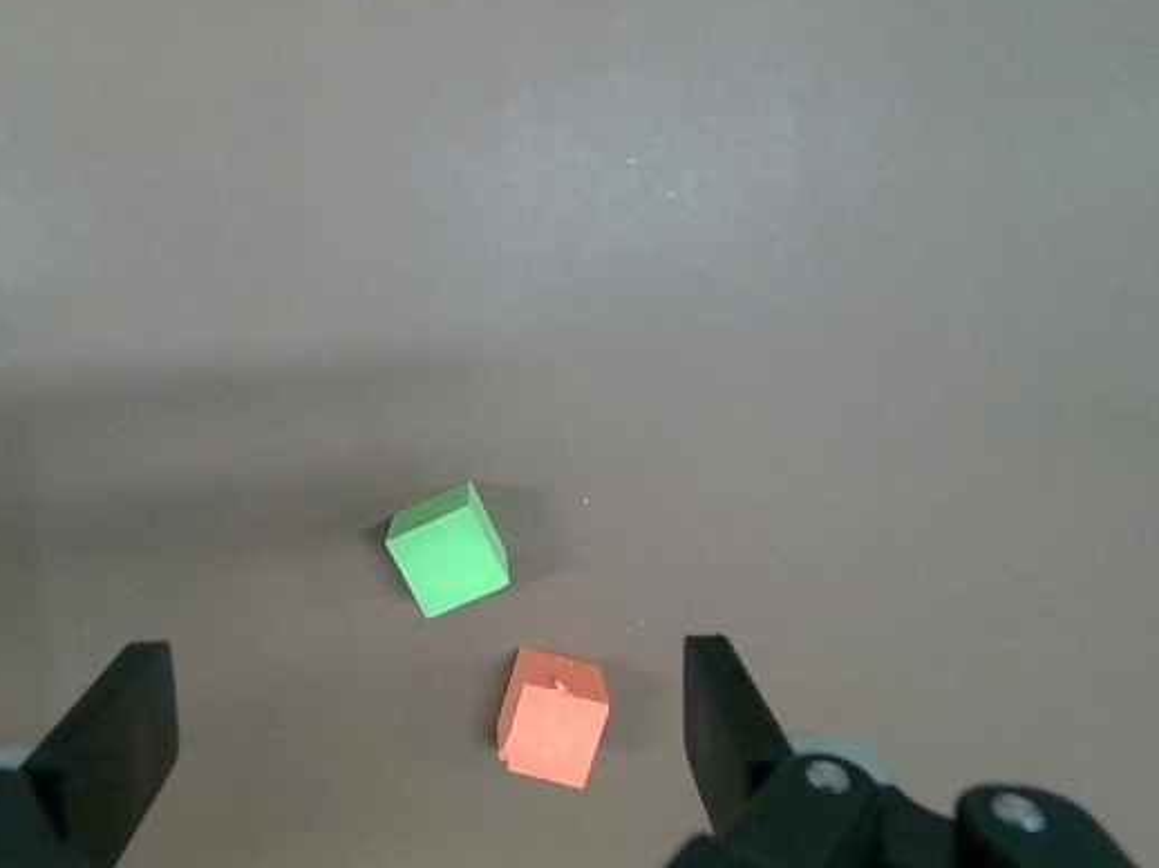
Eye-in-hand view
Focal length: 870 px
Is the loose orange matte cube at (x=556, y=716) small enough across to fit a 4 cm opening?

No.

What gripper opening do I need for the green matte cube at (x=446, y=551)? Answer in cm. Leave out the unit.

6.7

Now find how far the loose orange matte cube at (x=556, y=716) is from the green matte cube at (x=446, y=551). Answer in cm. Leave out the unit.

13.4

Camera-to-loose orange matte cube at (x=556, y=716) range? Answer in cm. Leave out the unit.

56.9

